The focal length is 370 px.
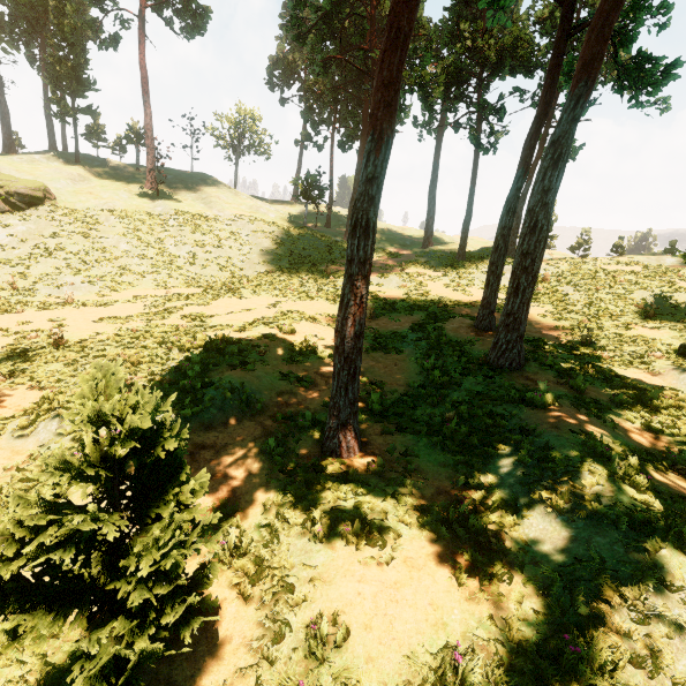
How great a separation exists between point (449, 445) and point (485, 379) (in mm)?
3306

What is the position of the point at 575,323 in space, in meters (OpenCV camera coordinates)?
(11.45, -0.97, 17.96)

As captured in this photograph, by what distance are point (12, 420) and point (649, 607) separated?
13.7 meters

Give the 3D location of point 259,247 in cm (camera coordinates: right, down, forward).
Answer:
(-722, -837, 3234)

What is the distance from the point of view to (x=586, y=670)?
3733 mm

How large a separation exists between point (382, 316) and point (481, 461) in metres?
12.1

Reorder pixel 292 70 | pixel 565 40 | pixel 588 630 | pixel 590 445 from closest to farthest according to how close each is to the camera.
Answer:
pixel 588 630 < pixel 590 445 < pixel 565 40 < pixel 292 70

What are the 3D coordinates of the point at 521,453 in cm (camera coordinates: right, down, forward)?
(353, 218, 722)

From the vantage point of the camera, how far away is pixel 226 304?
2046cm

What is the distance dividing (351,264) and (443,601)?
5.42 m

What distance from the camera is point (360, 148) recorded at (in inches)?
1441

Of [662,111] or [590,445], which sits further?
[662,111]

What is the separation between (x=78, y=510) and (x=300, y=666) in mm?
3041

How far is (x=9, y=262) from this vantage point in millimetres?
25391

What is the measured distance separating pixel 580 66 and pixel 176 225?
101 ft

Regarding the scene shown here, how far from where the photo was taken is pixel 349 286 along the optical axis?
7043mm

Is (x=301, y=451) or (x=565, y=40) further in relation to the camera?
(x=565, y=40)

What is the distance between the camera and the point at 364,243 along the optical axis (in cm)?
680

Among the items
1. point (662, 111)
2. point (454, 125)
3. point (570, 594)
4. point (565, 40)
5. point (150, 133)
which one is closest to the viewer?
point (570, 594)

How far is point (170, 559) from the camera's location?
9.36ft

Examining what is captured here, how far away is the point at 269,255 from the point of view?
31528 millimetres

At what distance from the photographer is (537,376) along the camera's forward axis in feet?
35.7
